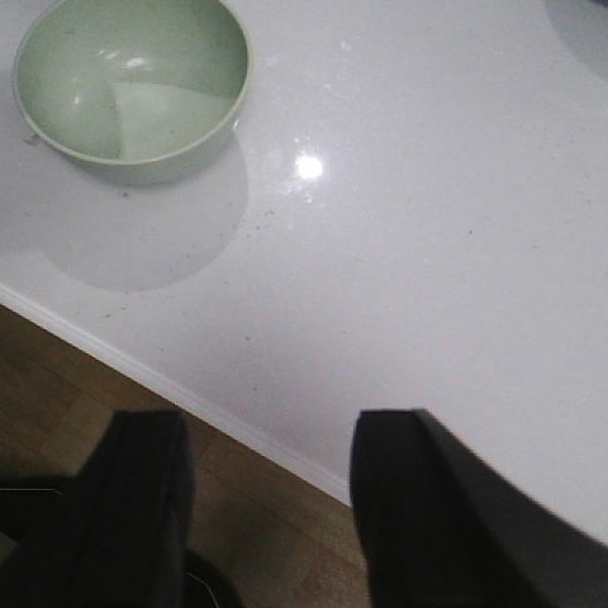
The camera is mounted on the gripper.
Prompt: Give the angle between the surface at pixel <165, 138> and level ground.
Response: 2°

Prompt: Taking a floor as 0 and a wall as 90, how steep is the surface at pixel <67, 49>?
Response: 68°

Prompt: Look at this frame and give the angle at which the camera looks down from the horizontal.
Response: 69°

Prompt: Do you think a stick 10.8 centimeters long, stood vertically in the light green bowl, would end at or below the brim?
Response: No

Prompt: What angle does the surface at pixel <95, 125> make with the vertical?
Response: 58°

